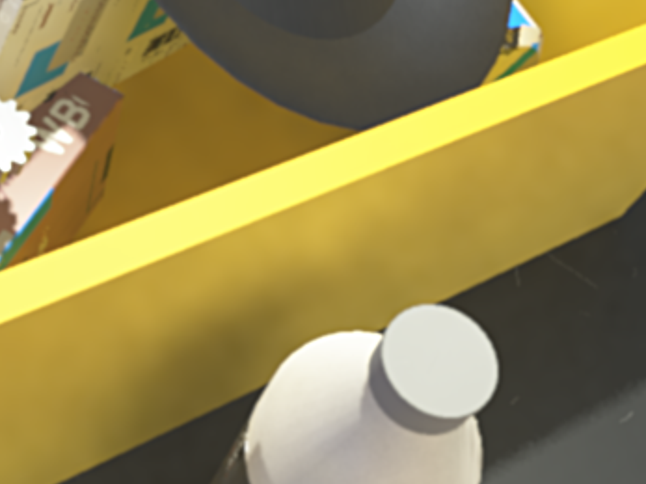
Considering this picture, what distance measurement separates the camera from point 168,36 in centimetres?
50.3

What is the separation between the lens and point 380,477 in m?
0.313

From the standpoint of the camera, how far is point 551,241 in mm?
548

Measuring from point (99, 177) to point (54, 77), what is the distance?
6.5 cm

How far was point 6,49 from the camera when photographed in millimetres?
370

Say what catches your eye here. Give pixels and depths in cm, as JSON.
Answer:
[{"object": "bottle", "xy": [343, 473], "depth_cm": 31.6}]

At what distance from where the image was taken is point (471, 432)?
33.3 centimetres

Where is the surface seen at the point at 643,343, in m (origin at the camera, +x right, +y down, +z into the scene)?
(0.146, 0.046, 0.548)

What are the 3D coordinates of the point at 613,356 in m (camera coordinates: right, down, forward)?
(0.130, 0.051, 0.540)

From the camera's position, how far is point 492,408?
0.511 meters

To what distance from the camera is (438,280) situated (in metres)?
0.495

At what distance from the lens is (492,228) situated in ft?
1.542
